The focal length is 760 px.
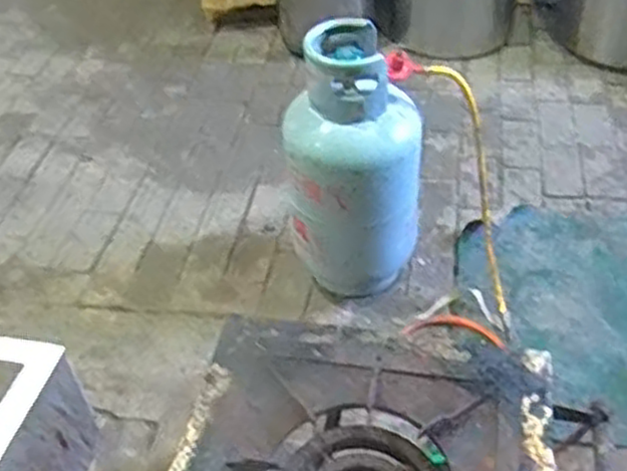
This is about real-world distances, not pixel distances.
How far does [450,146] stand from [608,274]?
71.0cm

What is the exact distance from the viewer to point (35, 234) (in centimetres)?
230.0

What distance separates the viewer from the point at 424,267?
2.048 metres

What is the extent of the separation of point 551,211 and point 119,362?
49.26 inches

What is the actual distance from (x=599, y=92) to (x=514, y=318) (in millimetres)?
1118

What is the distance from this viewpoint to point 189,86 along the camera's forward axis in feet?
9.334

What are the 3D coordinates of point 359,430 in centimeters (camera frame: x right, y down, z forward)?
(7.9, 33.0, 128.8)

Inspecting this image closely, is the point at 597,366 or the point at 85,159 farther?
the point at 85,159

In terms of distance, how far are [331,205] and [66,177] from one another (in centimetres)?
113.4

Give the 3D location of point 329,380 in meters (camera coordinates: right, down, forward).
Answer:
(0.028, 0.250, 1.318)

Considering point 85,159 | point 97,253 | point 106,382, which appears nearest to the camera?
point 106,382

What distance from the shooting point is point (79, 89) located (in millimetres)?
2741

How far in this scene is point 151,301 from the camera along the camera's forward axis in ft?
6.612

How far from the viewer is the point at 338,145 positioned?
5.432 ft

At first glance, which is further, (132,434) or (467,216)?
(467,216)

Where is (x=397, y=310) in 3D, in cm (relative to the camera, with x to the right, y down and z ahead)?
(22.1, 19.7, 198.1)

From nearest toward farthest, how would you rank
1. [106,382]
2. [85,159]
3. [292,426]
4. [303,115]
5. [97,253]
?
[292,426]
[303,115]
[106,382]
[97,253]
[85,159]

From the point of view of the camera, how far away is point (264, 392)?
1.310m

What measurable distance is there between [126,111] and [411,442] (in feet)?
6.331

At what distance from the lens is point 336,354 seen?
1342 mm

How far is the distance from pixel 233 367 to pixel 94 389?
629 millimetres

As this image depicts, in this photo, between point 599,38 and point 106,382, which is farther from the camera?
point 599,38

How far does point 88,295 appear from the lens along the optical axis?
2.056m
